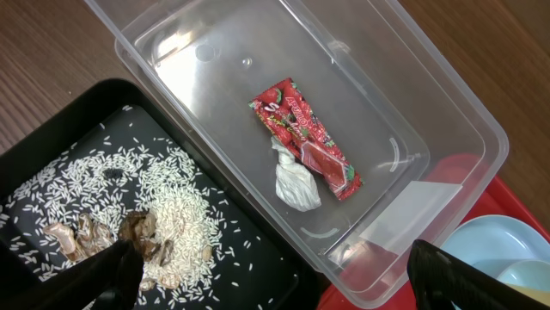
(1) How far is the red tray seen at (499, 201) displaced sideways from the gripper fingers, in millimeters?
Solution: 273 millimeters right, approximately.
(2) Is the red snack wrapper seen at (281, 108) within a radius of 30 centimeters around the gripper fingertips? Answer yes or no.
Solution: yes
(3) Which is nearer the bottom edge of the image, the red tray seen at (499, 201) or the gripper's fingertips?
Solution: The gripper's fingertips are closer to the bottom edge than the red tray seen at (499, 201).
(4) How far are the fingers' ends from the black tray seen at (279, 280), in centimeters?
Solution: About 20.5 centimeters.
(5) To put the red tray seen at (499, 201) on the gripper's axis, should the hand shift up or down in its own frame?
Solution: You'd move down.
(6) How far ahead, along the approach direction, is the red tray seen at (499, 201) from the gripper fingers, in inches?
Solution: 8.2 inches or so.
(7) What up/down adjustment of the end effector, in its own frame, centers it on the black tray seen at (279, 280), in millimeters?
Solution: Move 163 millimeters down.
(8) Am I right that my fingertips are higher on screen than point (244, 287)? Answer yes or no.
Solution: Yes.
